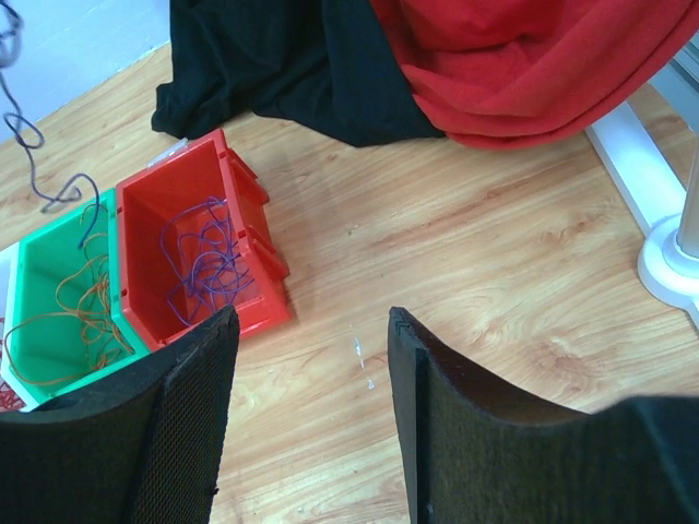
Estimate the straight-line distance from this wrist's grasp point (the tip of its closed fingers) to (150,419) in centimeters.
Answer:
7.5

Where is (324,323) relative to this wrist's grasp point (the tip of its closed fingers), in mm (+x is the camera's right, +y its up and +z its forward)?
(-10, -32, 240)

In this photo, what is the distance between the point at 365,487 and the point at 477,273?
0.17m

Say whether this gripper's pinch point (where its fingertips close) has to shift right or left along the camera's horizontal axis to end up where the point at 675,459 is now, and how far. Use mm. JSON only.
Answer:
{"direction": "right", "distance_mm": 34}

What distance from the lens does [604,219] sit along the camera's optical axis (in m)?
0.34

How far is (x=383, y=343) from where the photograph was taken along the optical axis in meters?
0.36

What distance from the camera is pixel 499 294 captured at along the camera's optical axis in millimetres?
350

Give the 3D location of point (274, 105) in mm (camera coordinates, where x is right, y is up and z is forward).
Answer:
(-81, 169, 501)

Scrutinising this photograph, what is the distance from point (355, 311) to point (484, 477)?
0.32 m

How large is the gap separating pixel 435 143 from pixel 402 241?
10.0 cm

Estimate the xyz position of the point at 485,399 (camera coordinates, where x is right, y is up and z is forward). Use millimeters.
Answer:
(22, -23, 78)

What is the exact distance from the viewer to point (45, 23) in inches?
23.19

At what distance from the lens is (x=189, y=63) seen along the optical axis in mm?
481

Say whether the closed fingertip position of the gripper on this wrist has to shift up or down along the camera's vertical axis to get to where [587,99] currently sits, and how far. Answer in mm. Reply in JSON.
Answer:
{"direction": "up", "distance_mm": 104}

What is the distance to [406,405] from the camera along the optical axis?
0.391 feet

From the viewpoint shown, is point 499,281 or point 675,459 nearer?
point 675,459

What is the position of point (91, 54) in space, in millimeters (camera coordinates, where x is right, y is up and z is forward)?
(-362, 291, 637)

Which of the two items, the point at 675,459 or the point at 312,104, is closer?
the point at 675,459

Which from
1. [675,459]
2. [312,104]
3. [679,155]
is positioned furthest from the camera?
[312,104]

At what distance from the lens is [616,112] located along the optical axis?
0.35 m

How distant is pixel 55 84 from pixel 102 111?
0.308 ft

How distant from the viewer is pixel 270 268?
15.15 inches

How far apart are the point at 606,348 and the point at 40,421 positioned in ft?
1.08

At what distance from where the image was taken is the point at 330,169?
454mm

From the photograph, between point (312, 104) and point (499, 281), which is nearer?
point (499, 281)

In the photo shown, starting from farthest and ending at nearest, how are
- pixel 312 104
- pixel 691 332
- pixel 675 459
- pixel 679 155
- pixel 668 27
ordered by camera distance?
1. pixel 312 104
2. pixel 679 155
3. pixel 691 332
4. pixel 668 27
5. pixel 675 459

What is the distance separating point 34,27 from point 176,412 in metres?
0.71
